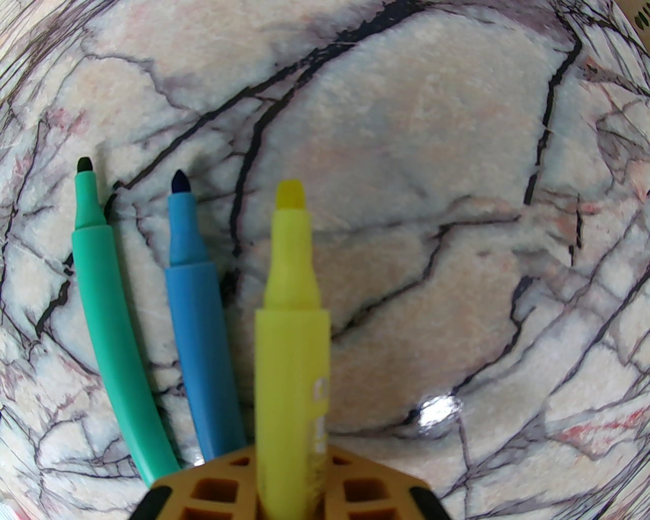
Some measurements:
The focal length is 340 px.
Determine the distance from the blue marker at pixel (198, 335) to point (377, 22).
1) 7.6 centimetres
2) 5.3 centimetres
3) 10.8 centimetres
3
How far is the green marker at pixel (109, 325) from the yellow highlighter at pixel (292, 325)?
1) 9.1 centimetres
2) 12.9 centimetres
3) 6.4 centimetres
3
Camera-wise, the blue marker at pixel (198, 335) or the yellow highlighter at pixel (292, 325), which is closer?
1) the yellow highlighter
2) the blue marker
1
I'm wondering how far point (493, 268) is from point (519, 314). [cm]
1.8 centimetres
